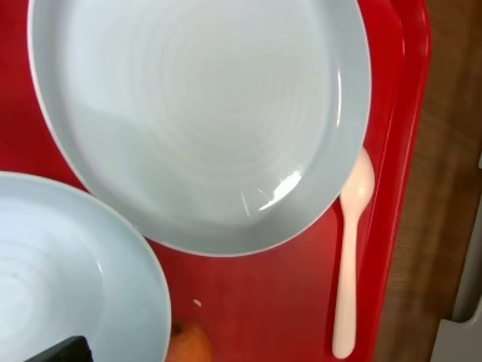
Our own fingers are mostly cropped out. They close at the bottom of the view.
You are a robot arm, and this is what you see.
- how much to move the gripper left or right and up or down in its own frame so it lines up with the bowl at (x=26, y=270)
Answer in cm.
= 11.4 to the left / 2.5 down
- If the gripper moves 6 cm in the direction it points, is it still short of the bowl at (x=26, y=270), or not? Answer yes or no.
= Yes.
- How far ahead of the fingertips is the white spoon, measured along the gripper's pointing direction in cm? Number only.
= 19.1
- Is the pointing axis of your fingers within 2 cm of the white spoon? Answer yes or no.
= No.
